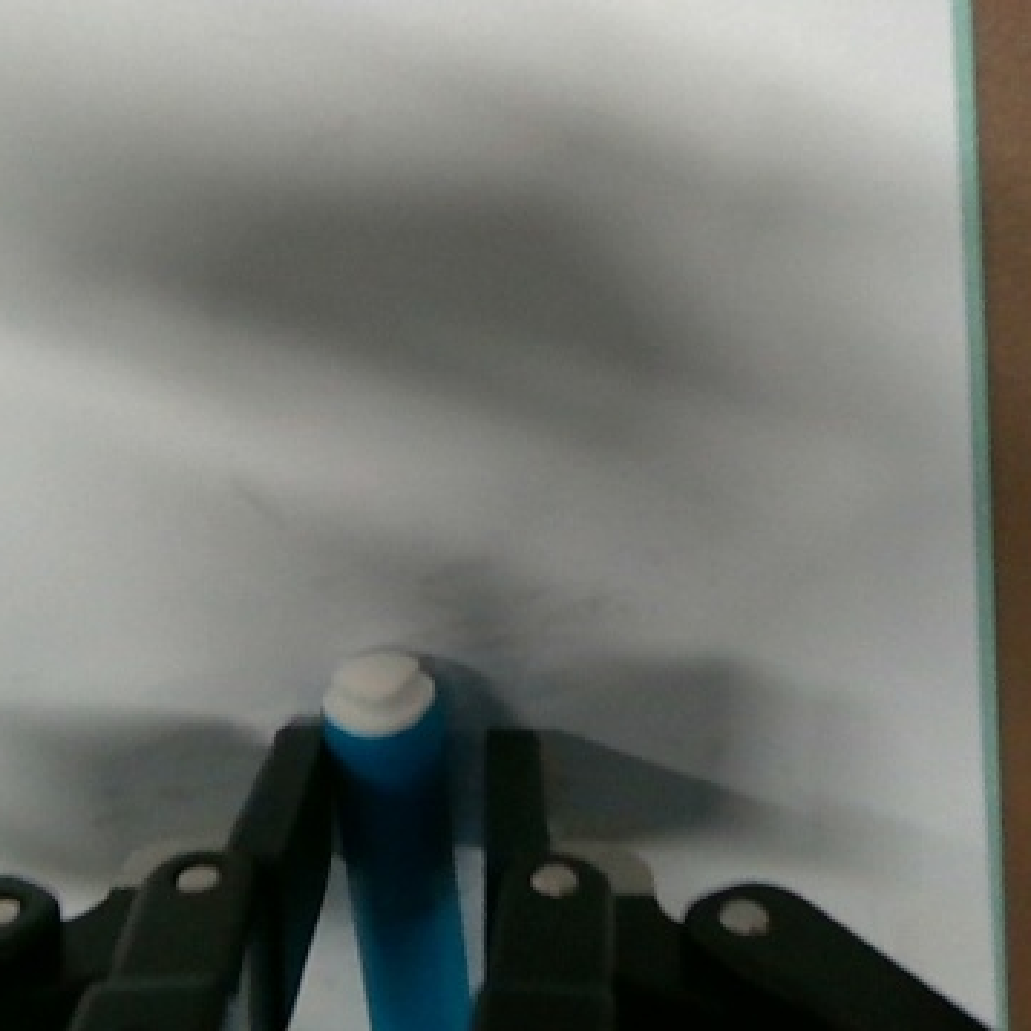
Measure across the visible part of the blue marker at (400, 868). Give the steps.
Real size ≈ 1.5 cm
Edges: (348, 874), (457, 862)
Size in the image = √((457 - 348)² + (874 - 862)²) = 110 px
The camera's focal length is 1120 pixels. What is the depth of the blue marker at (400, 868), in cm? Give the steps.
Distance from the camera = focal length × real size / size in the image = 1120 × 1.5 / 110 = 15.3 cm
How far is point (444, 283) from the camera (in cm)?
14.5
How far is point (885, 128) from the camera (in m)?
0.140
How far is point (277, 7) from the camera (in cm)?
13.7
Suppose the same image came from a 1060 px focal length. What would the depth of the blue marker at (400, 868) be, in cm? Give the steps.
Distance from the camera = focal length × real size / size in the image = 1060 × 1.5 / 110 = 14.5 cm
